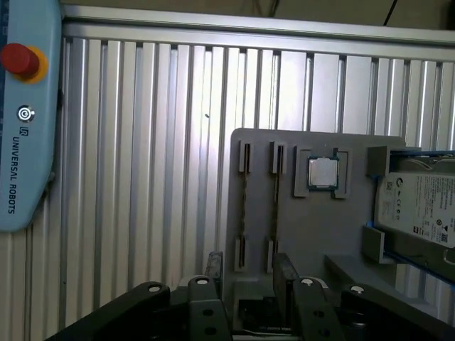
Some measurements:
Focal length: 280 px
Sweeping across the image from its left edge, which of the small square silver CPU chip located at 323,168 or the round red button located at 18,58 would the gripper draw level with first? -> the round red button
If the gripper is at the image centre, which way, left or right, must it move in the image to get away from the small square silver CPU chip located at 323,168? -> left
